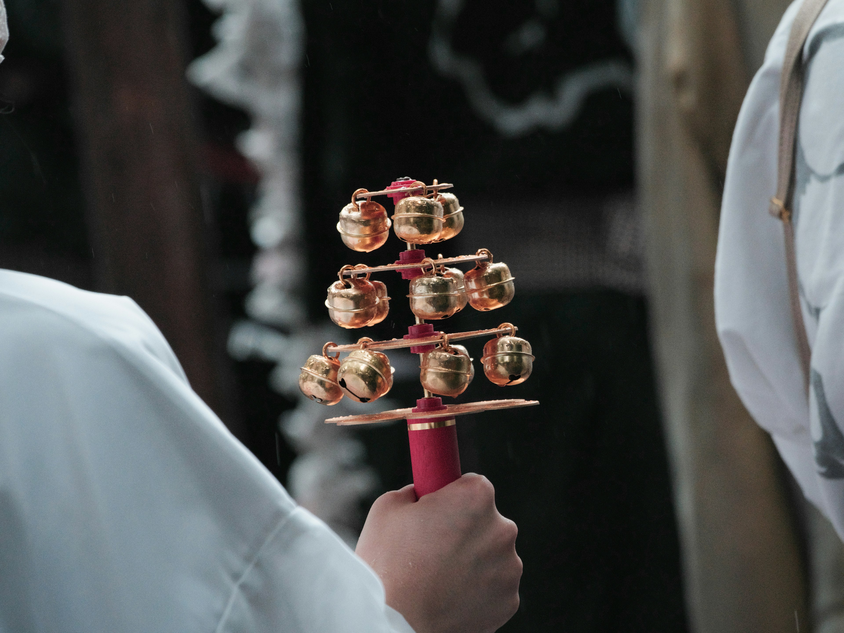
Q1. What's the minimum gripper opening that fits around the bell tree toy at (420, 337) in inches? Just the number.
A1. 4.4

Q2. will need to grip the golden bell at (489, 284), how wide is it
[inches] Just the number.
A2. 1.0

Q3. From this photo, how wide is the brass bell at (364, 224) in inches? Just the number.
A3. 1.1

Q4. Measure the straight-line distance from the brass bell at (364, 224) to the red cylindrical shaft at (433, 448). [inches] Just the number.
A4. 5.0

